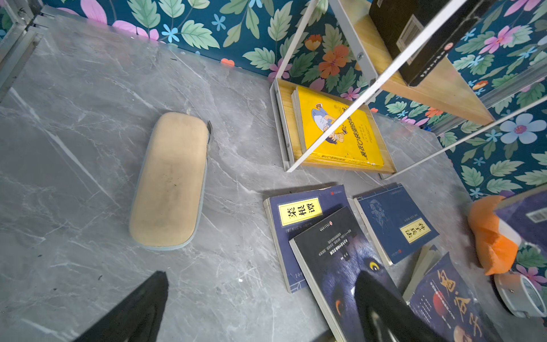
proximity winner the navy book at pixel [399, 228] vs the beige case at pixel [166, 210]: beige case
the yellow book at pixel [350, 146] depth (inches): 15.7
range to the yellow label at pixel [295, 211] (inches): 12.5
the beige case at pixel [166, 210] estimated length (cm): 17.2
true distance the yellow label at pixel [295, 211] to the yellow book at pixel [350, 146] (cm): 19.1
